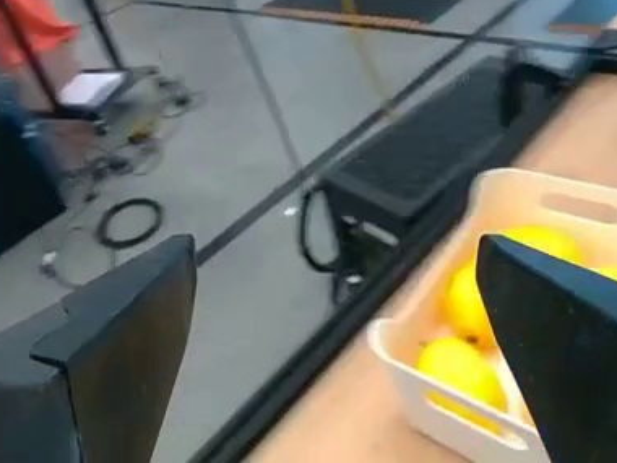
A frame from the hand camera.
The gripper lines up with the lemon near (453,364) by moving to the right.
Gripper direction (vertical, image) to get away from the lemon: up.
